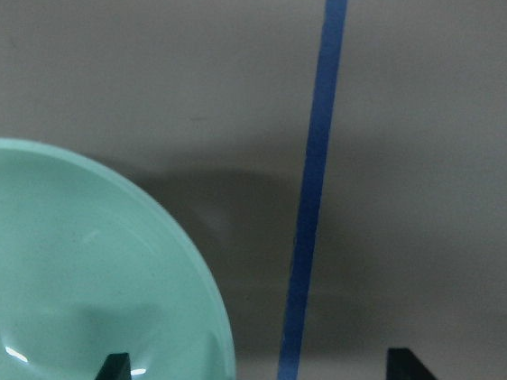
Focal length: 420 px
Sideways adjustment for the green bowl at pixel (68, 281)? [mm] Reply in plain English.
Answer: I need to move sideways to line up with the green bowl at pixel (68, 281), and the move is 84 mm to the left.
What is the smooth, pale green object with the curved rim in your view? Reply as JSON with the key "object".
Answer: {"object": "bowl"}
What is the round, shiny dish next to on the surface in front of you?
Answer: a dark blue stripe
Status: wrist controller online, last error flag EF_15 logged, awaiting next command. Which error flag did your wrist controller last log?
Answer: The last error flag logged was EF_15.
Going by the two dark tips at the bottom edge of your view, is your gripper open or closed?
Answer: open
